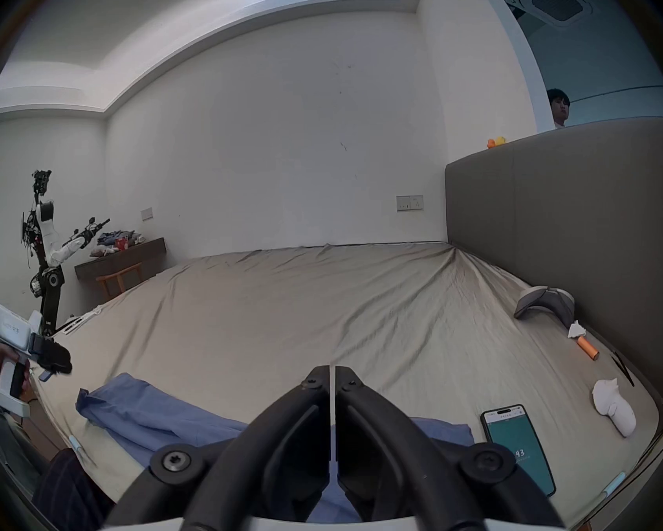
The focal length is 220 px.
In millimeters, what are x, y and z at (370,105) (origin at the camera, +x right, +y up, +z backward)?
(247, 1016, -1170)

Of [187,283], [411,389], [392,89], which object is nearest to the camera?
[411,389]

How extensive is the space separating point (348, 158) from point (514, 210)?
99.3 cm

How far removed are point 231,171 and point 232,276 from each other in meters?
0.834

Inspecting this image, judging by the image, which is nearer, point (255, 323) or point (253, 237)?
point (255, 323)

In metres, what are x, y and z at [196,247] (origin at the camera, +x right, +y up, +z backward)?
(-1.073, 0.153, -1.567)

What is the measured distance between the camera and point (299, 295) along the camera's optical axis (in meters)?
0.721

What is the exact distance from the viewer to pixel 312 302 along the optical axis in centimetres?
66.4

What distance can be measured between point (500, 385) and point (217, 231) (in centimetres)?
174.4

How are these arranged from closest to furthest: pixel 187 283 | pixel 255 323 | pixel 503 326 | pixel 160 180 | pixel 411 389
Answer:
1. pixel 411 389
2. pixel 503 326
3. pixel 255 323
4. pixel 187 283
5. pixel 160 180

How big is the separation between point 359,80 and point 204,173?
1254mm

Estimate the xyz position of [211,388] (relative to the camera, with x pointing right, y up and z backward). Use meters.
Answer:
(-0.225, -0.225, -0.334)

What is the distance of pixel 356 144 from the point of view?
125.7cm

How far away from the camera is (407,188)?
1298 millimetres

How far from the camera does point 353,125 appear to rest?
122.3 cm

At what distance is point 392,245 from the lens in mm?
1305

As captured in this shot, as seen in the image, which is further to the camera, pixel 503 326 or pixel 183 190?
pixel 183 190

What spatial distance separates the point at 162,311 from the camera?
0.663m

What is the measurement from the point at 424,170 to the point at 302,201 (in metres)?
0.805

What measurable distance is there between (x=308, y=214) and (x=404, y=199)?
621mm

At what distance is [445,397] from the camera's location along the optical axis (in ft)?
0.900

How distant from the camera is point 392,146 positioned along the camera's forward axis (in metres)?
1.235

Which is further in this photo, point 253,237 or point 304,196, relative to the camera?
point 253,237
